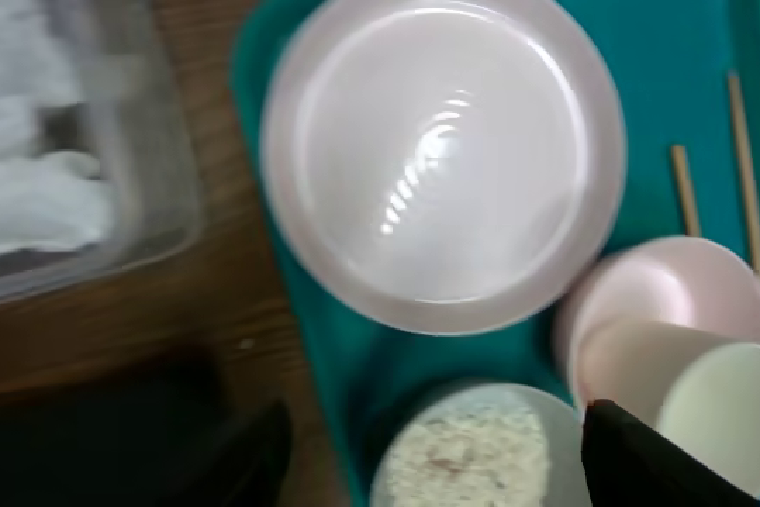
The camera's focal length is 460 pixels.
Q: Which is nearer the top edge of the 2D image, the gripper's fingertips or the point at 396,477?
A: the gripper's fingertips
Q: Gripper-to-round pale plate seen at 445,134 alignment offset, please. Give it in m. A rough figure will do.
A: right 0.00 / up 0.02
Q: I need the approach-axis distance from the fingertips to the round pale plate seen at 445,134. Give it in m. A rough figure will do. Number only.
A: 0.18
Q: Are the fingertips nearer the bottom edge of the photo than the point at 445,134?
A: yes
